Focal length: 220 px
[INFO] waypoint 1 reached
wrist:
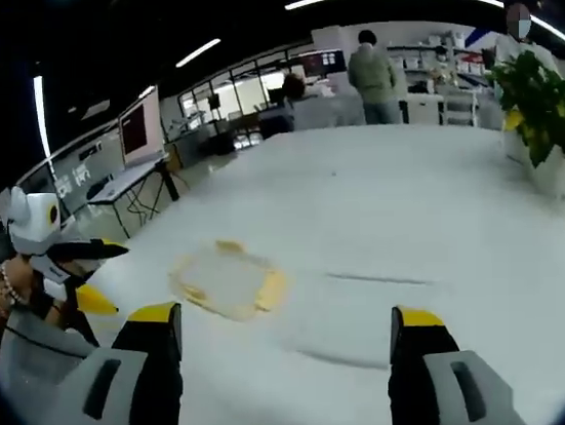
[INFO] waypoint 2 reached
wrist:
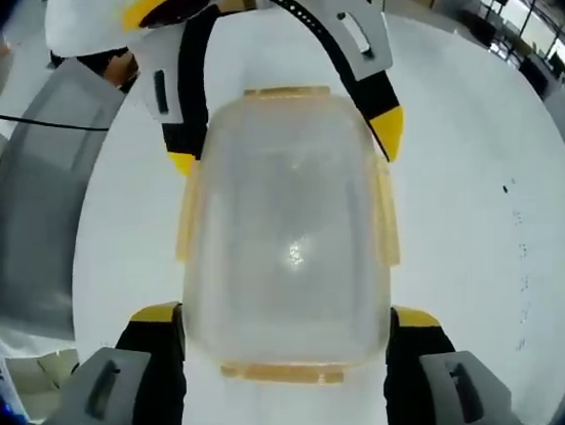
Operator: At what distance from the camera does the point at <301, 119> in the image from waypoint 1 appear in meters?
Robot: Roughly 1.421 m.
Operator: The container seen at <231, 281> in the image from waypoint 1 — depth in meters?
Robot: 0.301 m from the camera.
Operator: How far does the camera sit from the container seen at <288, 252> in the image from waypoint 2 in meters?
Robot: Looks like 0.160 m.
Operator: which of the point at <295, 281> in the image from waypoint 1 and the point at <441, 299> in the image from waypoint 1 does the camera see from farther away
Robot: The point at <295, 281> in the image from waypoint 1 lies farther out.
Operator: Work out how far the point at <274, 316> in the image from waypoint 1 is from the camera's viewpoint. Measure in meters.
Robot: The point at <274, 316> in the image from waypoint 1 sits about 0.235 m away.
